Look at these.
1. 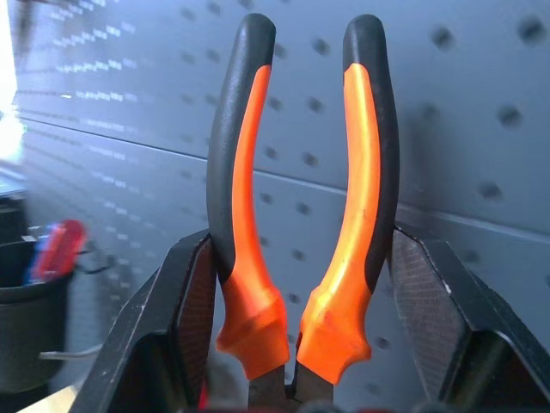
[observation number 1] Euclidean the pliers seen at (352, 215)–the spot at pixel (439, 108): 0.06 m
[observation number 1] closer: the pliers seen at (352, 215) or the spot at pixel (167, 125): the pliers seen at (352, 215)
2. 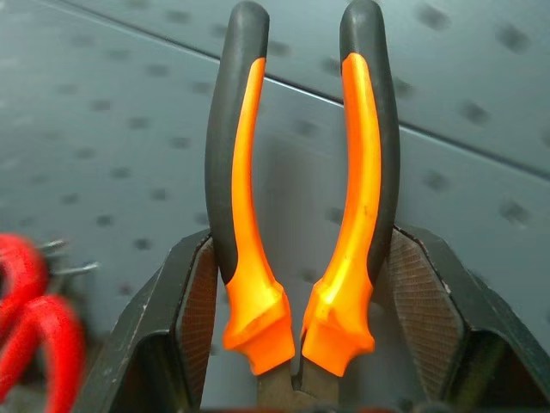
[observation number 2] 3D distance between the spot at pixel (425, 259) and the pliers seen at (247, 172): 0.05 m
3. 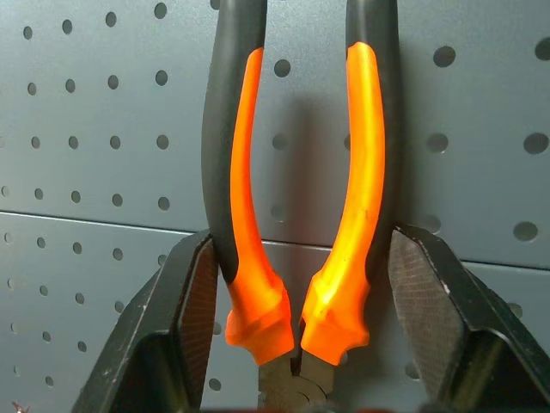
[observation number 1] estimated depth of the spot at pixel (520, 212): 0.11 m
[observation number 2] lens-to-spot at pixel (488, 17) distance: 0.10 m
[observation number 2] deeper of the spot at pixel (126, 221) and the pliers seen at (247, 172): the spot at pixel (126, 221)
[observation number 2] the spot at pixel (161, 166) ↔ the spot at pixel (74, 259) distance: 0.06 m
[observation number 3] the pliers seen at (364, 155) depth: 0.08 m
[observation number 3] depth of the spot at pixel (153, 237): 0.14 m
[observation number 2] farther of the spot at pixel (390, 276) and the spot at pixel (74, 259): the spot at pixel (74, 259)
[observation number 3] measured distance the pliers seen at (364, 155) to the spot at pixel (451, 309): 0.04 m
